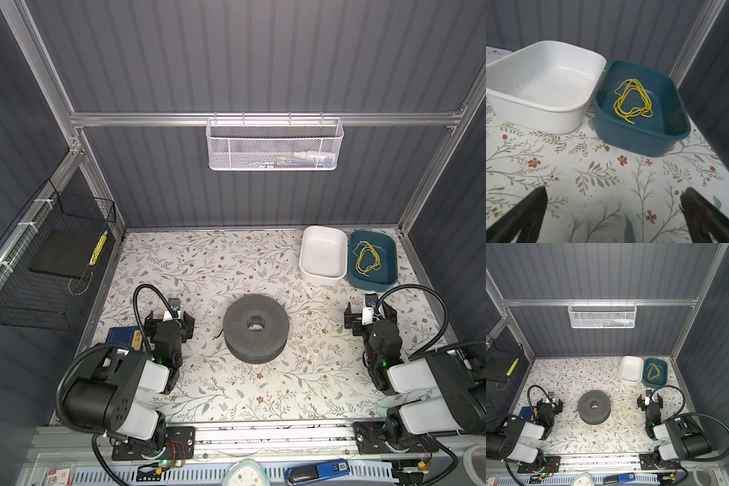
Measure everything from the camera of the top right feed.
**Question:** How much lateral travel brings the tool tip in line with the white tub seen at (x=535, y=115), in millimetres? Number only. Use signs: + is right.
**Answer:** -107

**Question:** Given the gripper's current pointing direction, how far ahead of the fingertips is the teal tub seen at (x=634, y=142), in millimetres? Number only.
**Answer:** 111

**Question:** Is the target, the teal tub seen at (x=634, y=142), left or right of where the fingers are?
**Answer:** right

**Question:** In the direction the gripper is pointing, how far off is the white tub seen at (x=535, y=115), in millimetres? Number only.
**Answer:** 111

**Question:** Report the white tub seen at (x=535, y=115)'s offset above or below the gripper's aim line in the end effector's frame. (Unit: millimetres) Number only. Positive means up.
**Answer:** 2

